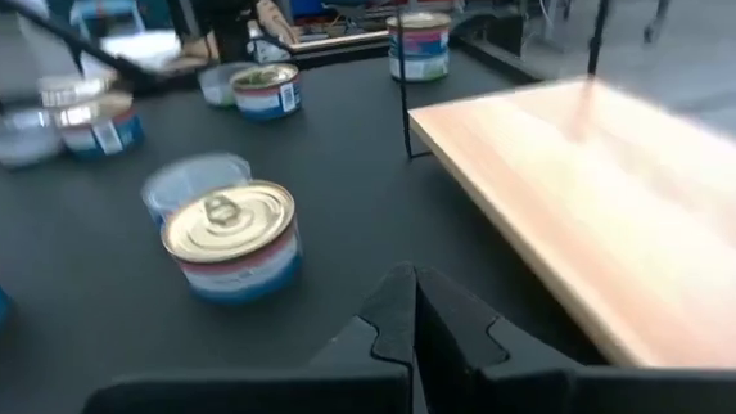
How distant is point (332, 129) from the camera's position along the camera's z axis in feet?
1.593

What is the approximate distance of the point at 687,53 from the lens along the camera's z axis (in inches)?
116.68

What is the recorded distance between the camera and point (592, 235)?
0.228 m

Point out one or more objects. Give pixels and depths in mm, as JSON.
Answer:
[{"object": "gold tin", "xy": [233, 241], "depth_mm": 251}, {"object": "board", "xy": [603, 207], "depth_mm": 248}]

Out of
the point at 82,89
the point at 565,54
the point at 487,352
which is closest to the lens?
the point at 487,352

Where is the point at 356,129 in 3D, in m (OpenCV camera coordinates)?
(-0.013, -0.089, 0.480)

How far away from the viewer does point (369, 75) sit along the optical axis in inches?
25.14

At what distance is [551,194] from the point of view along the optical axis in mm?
264

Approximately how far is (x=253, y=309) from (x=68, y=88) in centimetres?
49.1

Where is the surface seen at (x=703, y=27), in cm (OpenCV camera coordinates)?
(280.6, -149.9, 340.3)

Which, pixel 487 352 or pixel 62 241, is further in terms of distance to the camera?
pixel 62 241

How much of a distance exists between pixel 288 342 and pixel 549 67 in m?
3.283

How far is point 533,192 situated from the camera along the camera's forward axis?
0.268 meters

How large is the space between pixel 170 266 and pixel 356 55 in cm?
51.5

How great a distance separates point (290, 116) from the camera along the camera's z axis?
52.5cm

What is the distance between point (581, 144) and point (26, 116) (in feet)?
1.983

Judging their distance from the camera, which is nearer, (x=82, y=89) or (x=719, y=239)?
(x=719, y=239)

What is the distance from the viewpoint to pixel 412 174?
0.384 meters
